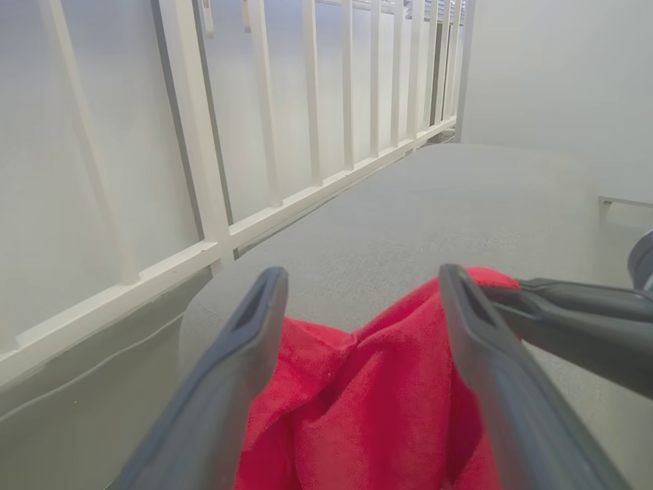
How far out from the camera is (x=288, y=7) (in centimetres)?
92.8

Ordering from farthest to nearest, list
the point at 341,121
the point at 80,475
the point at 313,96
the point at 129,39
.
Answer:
the point at 341,121 → the point at 313,96 → the point at 129,39 → the point at 80,475

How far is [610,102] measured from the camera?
1181 millimetres

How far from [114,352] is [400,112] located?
1232 millimetres

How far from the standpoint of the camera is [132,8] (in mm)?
815

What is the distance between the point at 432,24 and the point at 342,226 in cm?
123.0

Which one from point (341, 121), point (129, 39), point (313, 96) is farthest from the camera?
point (341, 121)

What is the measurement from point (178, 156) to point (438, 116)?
49.24 inches

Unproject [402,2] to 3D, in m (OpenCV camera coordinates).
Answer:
(0.254, -0.817, 1.204)

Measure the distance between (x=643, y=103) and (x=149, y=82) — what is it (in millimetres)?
1498

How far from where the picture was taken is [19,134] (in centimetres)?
73.8

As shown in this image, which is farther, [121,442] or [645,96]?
[645,96]

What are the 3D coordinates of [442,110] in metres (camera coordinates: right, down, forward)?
(0.575, -0.671, 1.804)

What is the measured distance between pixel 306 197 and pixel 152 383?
572 millimetres

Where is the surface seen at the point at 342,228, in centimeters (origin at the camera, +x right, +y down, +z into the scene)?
(2.9, -2.9, 65.4)

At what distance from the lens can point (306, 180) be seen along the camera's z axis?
3.734 ft

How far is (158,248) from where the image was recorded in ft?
3.397

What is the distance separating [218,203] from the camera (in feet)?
2.719

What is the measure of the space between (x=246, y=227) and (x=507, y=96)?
1.125 m

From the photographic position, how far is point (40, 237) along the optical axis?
81.2cm

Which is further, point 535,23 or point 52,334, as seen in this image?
point 535,23

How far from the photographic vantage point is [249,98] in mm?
992

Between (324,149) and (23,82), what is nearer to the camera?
(23,82)
